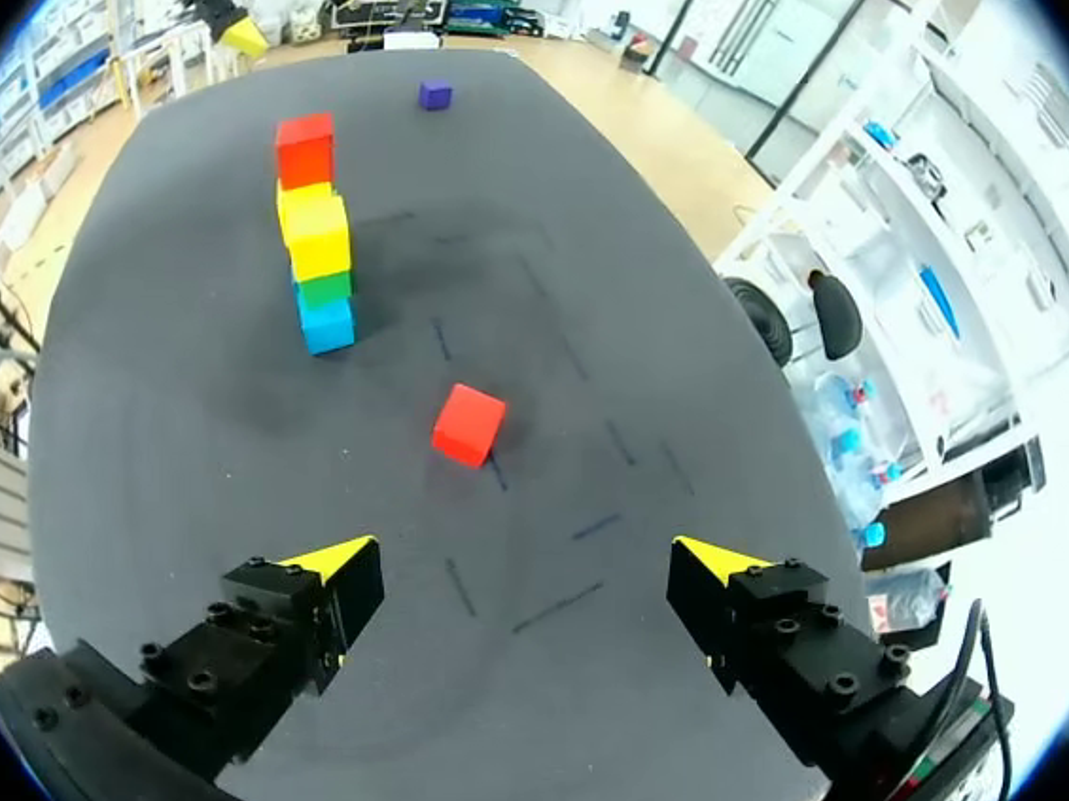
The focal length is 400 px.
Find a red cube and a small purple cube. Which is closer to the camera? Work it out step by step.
Red cube: pixel (466, 427), depth ≈ 20.3 cm
Small purple cube: pixel (434, 93), depth ≈ 35.2 cm
Comparison: 20.3 < 35.2
Closer to the camera: red cube
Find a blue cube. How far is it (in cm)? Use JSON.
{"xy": [328, 326], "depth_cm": 20.6}
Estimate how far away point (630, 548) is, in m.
0.232
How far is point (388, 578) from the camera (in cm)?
18.6
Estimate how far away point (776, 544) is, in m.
0.265
